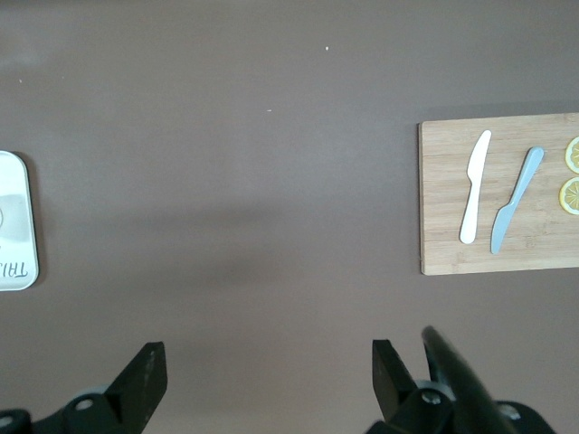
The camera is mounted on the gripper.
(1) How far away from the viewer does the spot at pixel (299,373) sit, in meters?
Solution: Close to 0.576 m.
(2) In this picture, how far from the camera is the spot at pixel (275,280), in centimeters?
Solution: Depth: 56.1 cm.
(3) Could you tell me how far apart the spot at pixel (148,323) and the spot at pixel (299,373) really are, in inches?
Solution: I'd say 10.3 in.
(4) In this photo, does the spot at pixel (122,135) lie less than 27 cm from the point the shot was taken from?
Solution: no
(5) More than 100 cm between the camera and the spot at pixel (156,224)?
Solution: no
